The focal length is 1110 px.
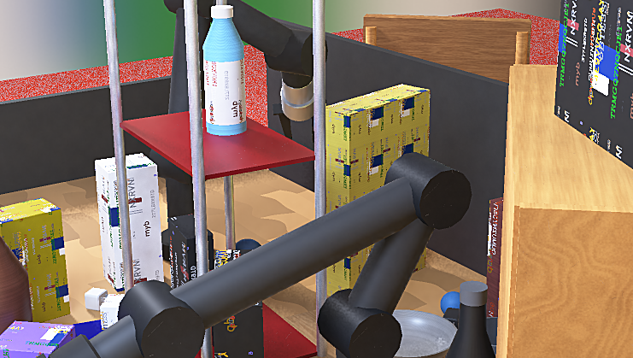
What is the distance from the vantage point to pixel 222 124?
61.15 inches

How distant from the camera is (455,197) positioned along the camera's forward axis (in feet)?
4.03

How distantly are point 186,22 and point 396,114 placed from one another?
48.3cm

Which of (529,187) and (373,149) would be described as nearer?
(529,187)

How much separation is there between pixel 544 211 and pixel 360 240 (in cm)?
49.9

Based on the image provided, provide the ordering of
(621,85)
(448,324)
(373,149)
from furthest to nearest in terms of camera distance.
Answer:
(373,149), (448,324), (621,85)

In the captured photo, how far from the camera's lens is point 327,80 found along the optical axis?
231.4 centimetres

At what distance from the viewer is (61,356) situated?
109.3cm

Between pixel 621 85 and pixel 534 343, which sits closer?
pixel 534 343

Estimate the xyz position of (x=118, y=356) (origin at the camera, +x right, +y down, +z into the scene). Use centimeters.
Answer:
(-19.7, 17.6, 110.3)

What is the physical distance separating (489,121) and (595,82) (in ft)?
3.55

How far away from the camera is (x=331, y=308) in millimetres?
1263

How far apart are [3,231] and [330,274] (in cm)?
49.7

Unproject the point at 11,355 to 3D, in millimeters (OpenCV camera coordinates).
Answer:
(-322, 186, 1171)

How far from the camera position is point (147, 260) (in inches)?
70.01

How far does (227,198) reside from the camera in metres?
1.75

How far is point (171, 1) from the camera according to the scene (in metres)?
1.81
